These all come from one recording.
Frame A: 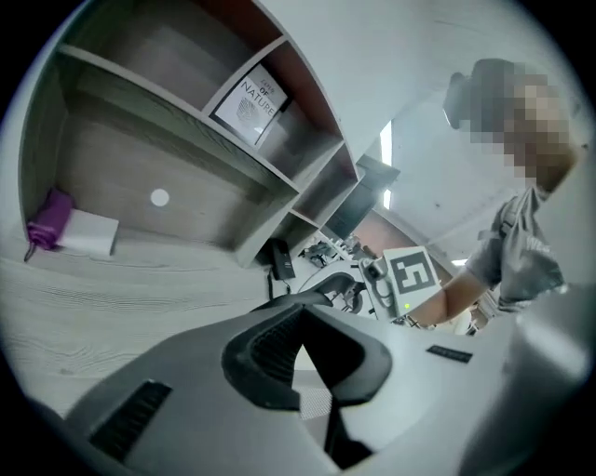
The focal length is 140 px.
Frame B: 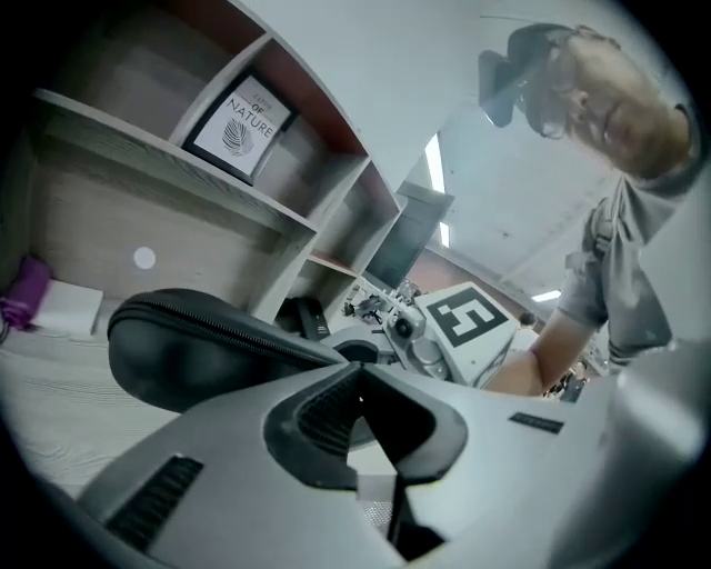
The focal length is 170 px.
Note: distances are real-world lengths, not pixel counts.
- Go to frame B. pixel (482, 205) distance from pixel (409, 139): 254.3 centimeters
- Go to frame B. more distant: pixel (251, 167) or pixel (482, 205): Pixel (482, 205)
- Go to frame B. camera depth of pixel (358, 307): 340.8 centimeters
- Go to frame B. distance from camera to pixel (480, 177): 174.3 centimeters
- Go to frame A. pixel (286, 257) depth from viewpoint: 65.8 centimeters
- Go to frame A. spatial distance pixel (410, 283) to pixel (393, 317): 5.1 centimeters
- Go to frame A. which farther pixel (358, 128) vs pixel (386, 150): Pixel (386, 150)
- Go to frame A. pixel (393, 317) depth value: 15.1 centimeters
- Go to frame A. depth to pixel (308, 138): 43.1 centimeters
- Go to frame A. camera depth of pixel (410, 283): 15.1 centimeters
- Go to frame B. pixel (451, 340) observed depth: 11.3 centimeters
